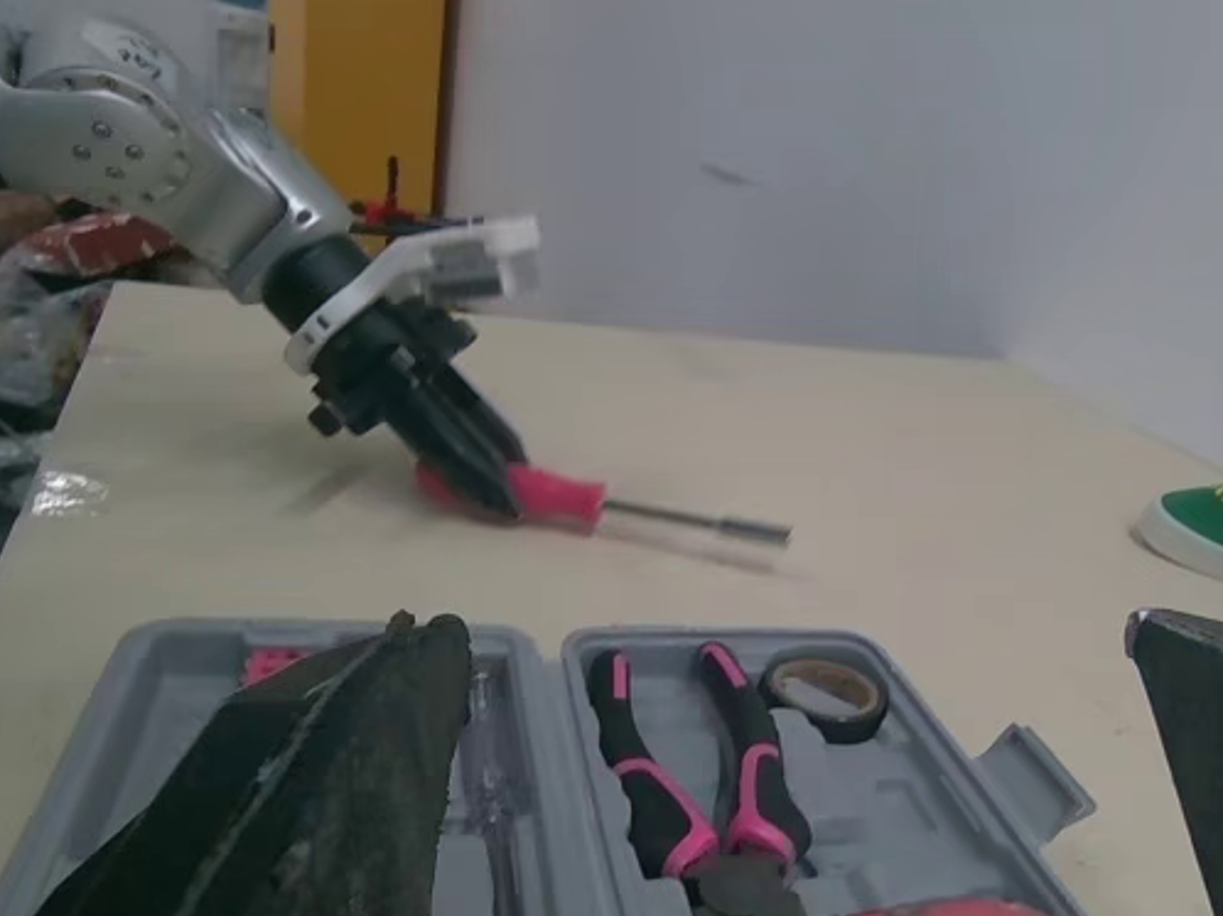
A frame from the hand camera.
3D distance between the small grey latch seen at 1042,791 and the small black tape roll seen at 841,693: 3 inches
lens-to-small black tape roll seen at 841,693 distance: 13 inches
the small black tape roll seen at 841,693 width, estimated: 2 inches
